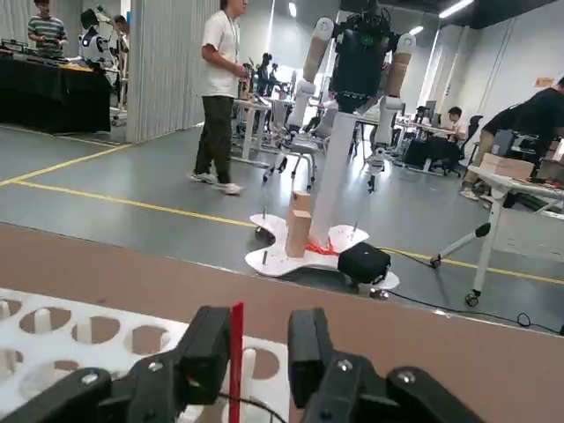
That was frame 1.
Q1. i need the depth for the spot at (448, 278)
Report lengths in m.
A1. 2.3 m

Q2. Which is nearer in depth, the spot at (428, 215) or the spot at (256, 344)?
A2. the spot at (256, 344)

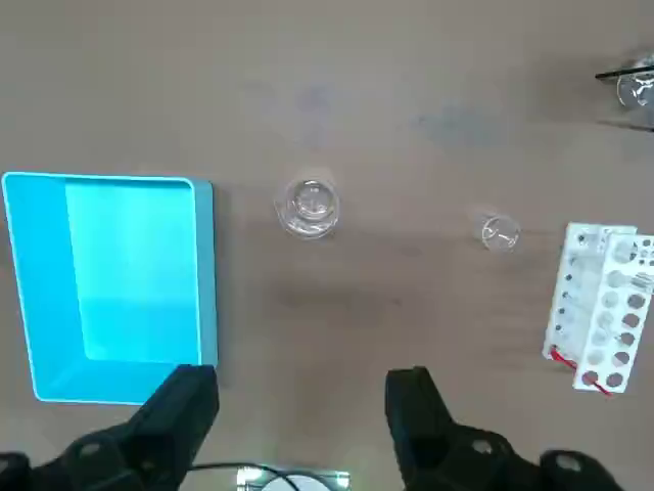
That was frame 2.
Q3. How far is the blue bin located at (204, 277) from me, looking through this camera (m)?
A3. 0.6 m

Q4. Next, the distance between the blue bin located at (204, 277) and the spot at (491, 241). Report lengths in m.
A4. 0.4 m

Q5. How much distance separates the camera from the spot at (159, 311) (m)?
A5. 0.6 m

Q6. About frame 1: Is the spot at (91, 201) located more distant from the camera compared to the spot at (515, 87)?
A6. nope

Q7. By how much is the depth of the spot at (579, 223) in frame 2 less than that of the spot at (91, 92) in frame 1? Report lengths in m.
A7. 3.6 m

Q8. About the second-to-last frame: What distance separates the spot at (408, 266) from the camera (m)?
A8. 2.4 m

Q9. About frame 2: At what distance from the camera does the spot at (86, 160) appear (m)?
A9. 0.6 m

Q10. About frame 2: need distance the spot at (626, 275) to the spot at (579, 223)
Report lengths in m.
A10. 0.1 m

